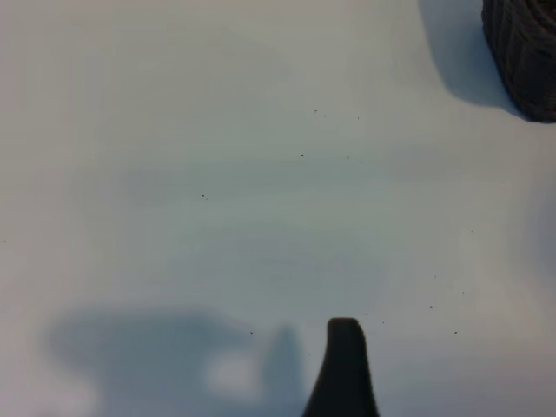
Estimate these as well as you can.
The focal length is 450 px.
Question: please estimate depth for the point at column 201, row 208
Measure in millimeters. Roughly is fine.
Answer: Roughly 299mm.

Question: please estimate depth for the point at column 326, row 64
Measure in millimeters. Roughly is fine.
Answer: Roughly 346mm.

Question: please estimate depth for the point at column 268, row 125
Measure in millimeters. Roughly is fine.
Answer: Roughly 324mm.

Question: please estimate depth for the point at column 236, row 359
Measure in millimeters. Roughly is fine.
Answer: Roughly 260mm.

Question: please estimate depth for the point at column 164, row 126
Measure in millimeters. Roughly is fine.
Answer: Roughly 327mm.

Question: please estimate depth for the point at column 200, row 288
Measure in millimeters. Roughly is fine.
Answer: Roughly 277mm.

